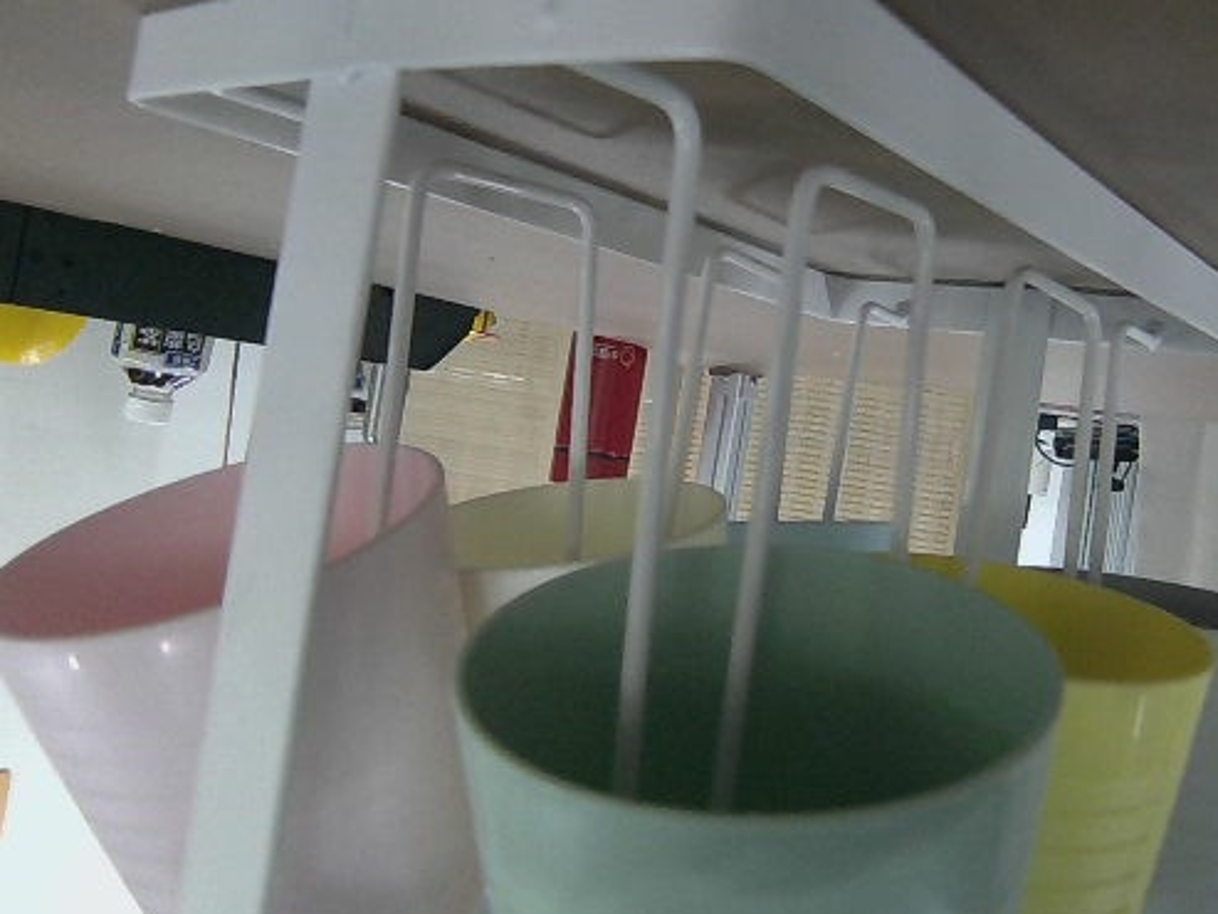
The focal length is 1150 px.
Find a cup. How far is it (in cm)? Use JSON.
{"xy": [875, 838], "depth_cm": 12.4}
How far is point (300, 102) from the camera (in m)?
0.188
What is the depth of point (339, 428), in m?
0.147
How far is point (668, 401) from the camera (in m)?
0.156
